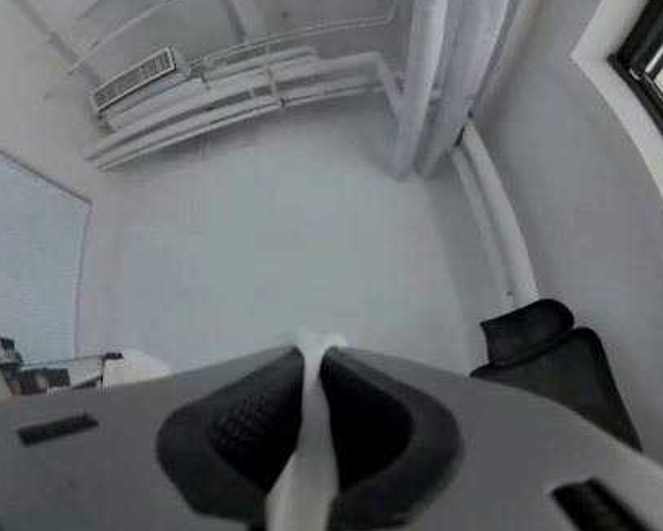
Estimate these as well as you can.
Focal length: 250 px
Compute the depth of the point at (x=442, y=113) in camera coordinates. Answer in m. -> 1.12 metres.
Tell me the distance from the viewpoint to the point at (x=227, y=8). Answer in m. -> 1.24 metres.
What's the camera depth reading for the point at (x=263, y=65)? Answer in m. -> 1.44 metres.
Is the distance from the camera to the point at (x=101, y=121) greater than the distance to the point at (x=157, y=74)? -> Yes.
